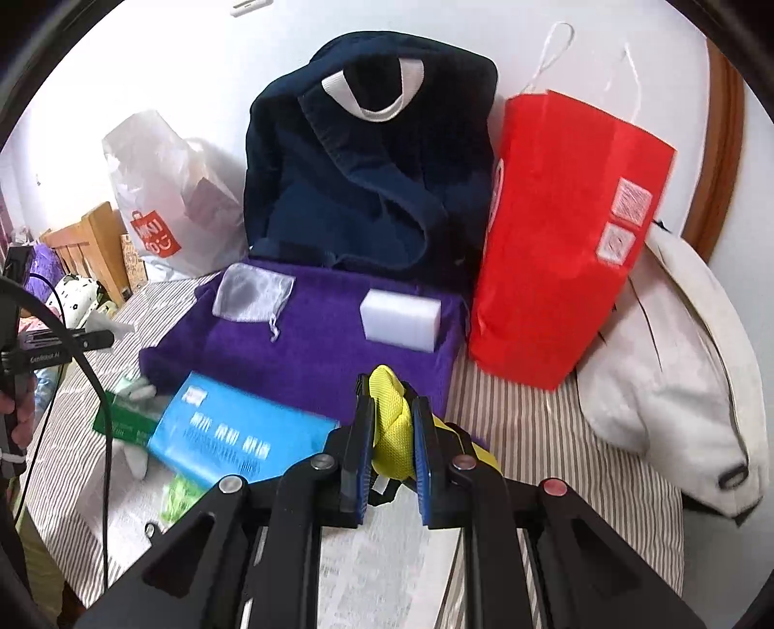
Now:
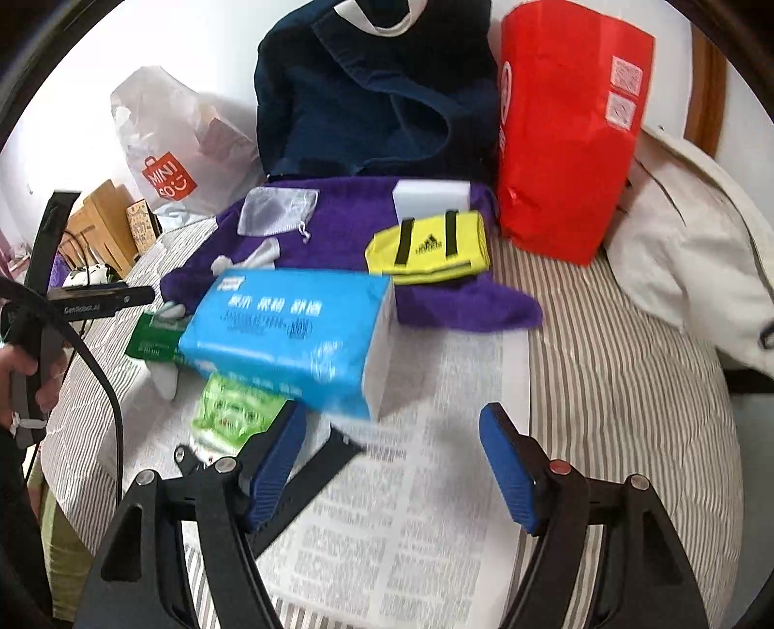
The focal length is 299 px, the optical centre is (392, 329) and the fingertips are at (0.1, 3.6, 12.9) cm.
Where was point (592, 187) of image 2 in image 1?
[568, 324]
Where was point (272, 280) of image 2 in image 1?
[230, 403]
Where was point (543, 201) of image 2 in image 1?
[514, 332]
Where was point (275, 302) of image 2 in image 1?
[230, 433]
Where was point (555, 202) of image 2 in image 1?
[527, 334]
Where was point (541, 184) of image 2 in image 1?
[514, 315]
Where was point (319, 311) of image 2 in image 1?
[266, 454]
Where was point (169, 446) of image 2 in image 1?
[141, 520]
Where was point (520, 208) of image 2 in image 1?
[488, 336]
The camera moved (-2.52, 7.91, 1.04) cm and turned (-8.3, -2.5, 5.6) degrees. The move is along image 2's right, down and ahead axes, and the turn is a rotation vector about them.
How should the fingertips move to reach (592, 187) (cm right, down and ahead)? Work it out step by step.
Match in image 1: (568, 324)
Lens distortion: too large to triangulate
Estimated depth ≈ 21.1 cm
Right of the camera ≈ 18.9 cm
Down from the camera ≈ -13.5 cm
From the fingertips = (right, down, depth) - fingertips = (18.9, -13.5, 21.1) - (0.1, 3.6, 12.9) = (18.8, -17.1, 8.2) cm
Between the fingers? no
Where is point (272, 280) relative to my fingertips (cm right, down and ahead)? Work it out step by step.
Match in image 1: (230, 403)
Lens distortion: too large to triangulate
Estimated depth ≈ 21.3 cm
Right of the camera ≈ -9.2 cm
Down from the camera ≈ -3.8 cm
From the fingertips = (right, down, depth) - fingertips = (-9.2, -3.8, 21.3) - (0.1, 3.6, 12.9) = (-9.3, -7.4, 8.4) cm
Between the fingers? no
